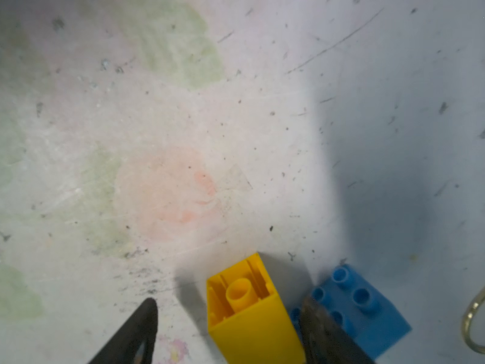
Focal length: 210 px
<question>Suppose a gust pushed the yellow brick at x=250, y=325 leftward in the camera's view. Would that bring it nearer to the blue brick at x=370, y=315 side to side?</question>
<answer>No</answer>
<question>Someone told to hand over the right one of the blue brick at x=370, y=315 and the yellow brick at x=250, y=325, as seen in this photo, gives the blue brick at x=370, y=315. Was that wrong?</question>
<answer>No</answer>
